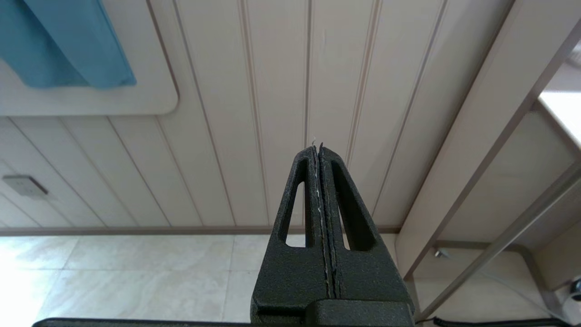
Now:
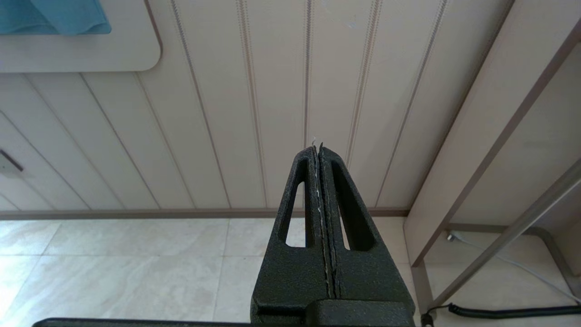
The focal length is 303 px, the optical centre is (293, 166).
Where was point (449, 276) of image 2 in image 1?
[435, 290]
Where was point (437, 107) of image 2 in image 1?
[422, 143]
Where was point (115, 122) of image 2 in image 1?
[134, 154]
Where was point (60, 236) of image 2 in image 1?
[78, 252]
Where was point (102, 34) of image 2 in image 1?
[128, 86]
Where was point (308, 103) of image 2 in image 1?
[307, 139]
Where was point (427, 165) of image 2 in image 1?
[415, 190]
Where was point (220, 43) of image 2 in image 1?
[230, 92]
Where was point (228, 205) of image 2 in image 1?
[234, 222]
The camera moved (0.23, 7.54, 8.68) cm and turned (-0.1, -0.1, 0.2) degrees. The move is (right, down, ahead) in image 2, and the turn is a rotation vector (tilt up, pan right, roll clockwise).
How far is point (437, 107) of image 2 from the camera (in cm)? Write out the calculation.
Match in image 1: (422, 143)
Lens distortion: small
Corrected for the turn = (422, 143) rotated by (0.1, 0.1, -0.2) degrees = (423, 142)
Parallax in y = 142 - 107 = 35 px
Pixels from centre = 142 - 166 = -24 px
Depth = (focal length * move down - pixels from centre * move ahead) / parallax = (303 * 7.54 - (-24) * 8.68) / 35 = (2284.62 - (-208.32)) / 35 = 2492.94 / 35 = 71.2 cm
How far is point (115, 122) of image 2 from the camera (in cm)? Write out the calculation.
Match in image 1: (134, 154)
Lens distortion: small
Corrected for the turn = (134, 154) rotated by (0.1, 0.1, -0.2) degrees = (135, 154)
Parallax in y = 154 - 122 = 32 px
Pixels from centre = 154 - 166 = -12 px
Depth = (focal length * move down - pixels from centre * move ahead) / parallax = (303 * 7.54 - (-12) * 8.68) / 32 = (2284.62 - (-104.16)) / 32 = 2388.78 / 32 = 74.6 cm
